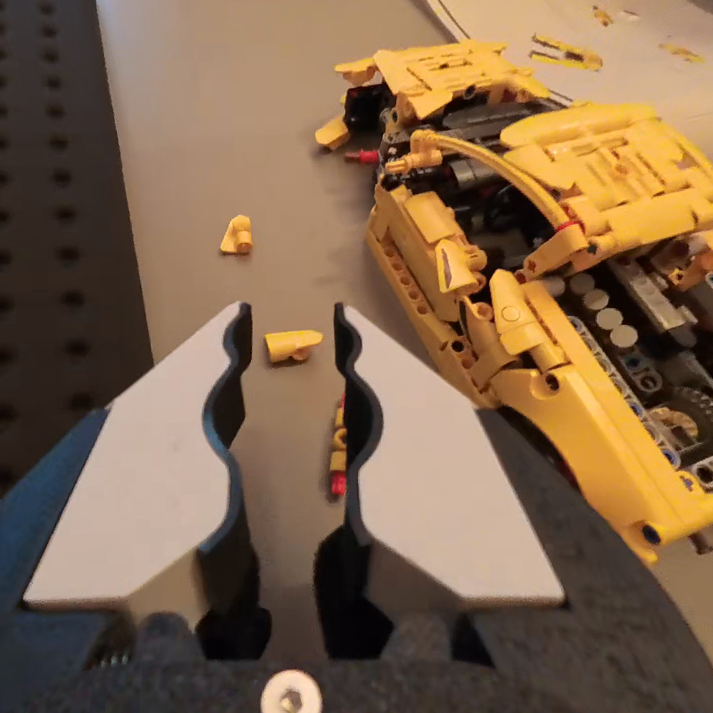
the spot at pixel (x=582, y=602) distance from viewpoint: 2.6 in
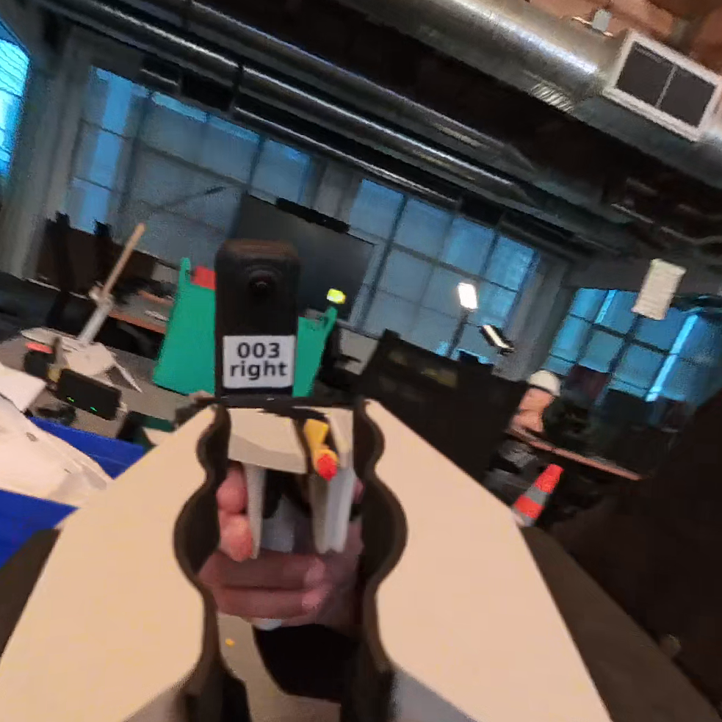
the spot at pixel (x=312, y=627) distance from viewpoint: 13.0 in
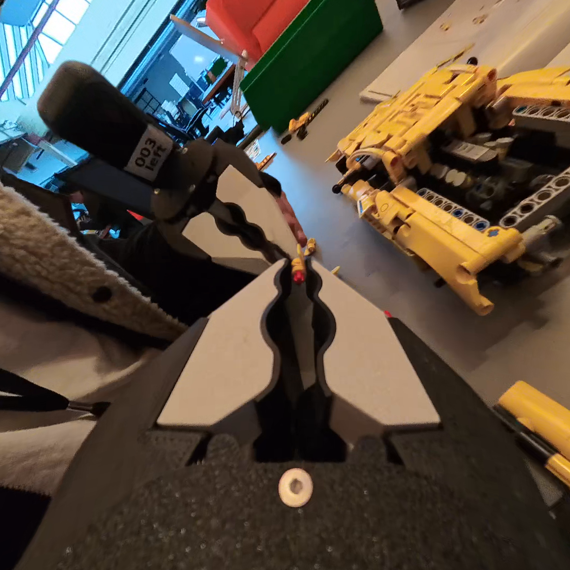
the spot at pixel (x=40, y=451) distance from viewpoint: 7.5 in
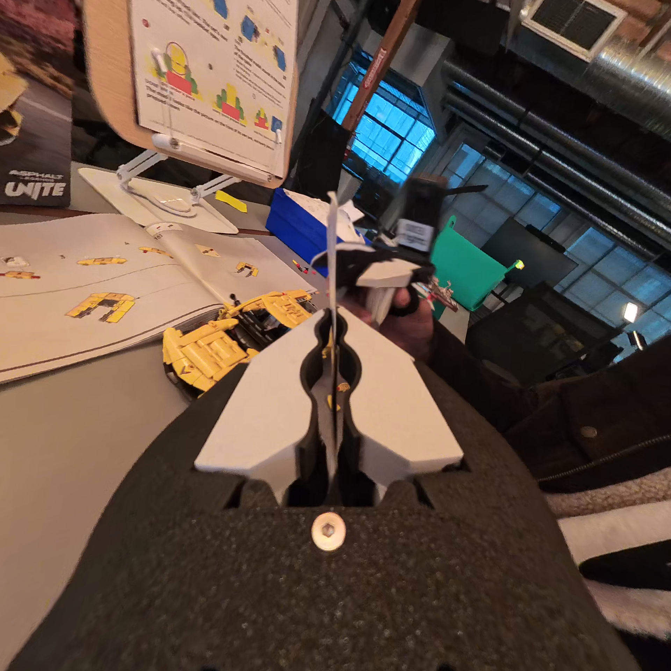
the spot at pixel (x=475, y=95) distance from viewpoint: 185.4 in
